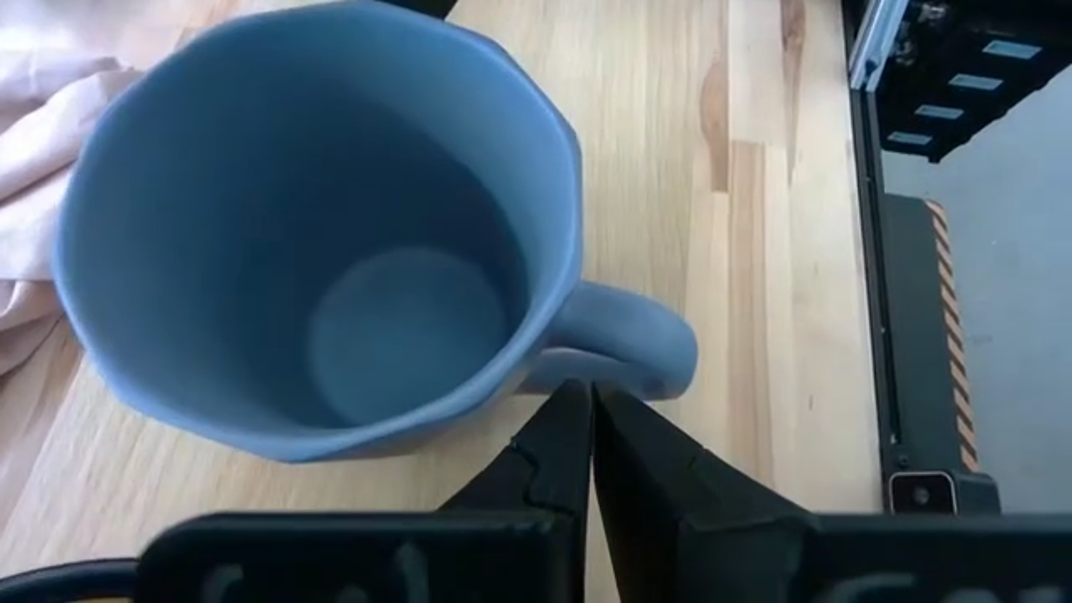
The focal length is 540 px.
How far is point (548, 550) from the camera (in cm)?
3.5
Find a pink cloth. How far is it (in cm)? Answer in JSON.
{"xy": [61, 84], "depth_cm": 33.4}
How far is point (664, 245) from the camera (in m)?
0.368
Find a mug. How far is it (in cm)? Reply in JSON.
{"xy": [325, 290], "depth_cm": 17.0}
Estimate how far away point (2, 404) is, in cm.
30.3
